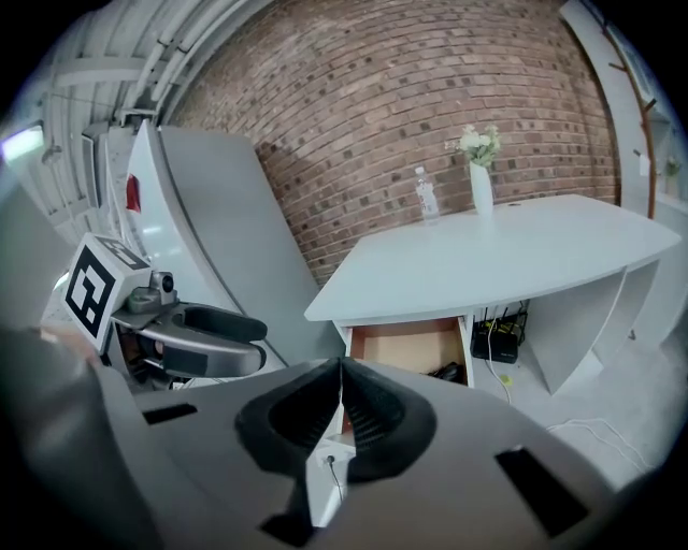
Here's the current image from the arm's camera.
**Question:** Which lies at the greater depth: the surface at (327, 274) or the surface at (459, 291)?
**Answer:** The surface at (327, 274)

**Question:** When you look at this photo, can you tell me which of the two, the surface at (237, 170) or the surface at (283, 168), is positioned farther away from the camera that took it?
**Answer:** The surface at (283, 168)

**Question:** Ranking the surface at (306, 331) and the surface at (448, 171) by distance from the camera, which comes out farther?
**Answer:** The surface at (306, 331)

**Question:** At what distance from the camera does the surface at (392, 248) appear?
**Answer:** Roughly 50.8 cm

**Question:** How far is the surface at (306, 331) from the surface at (327, 274)?
**Answer:** Roughly 36.1 cm

**Question:** I need the actual distance from the surface at (459, 291) to the surface at (237, 170), not the on-screen one.
**Answer:** Roughly 86.6 cm

